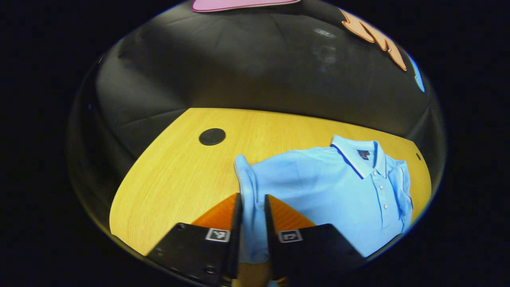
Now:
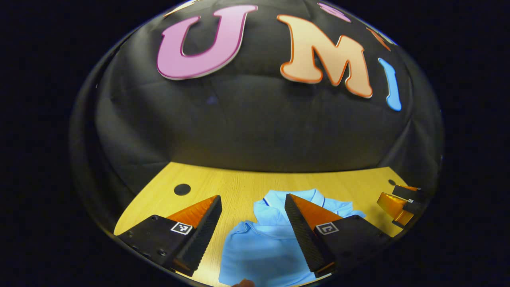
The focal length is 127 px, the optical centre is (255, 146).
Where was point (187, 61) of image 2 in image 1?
out of view
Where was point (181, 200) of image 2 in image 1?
[212, 153]
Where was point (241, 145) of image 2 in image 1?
[299, 78]
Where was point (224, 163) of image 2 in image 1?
[270, 103]
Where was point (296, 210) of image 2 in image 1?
on the gripper
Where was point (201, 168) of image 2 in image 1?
[235, 111]
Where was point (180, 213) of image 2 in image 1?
on the gripper
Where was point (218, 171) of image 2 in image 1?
[260, 114]
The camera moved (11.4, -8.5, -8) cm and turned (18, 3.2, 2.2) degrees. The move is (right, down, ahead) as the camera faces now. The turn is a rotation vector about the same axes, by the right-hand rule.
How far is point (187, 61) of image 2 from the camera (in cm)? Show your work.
Same point in image 1: out of view, so can't triangulate
Estimated depth ≈ 22.2 cm
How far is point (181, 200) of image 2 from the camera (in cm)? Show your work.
Same point in image 1: (212, 153)
Lens distortion: too large to triangulate
Estimated depth ≈ 25.9 cm
